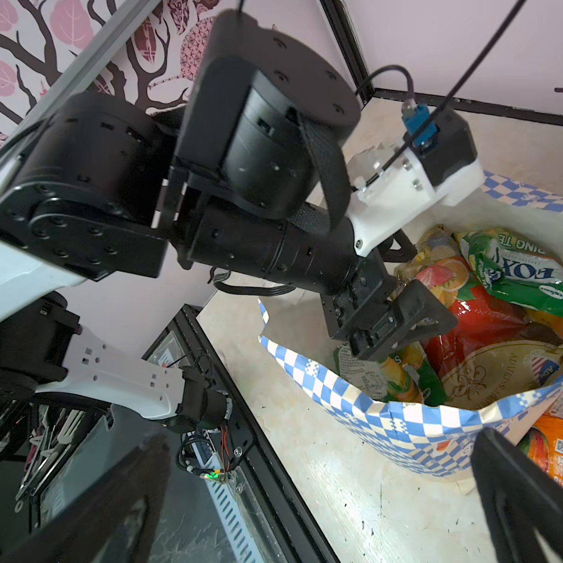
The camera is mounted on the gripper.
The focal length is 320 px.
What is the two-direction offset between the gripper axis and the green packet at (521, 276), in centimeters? It's 21.2 cm right and 6.7 cm down in the gripper's frame.
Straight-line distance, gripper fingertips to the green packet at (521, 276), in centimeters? That's about 32.5 cm.
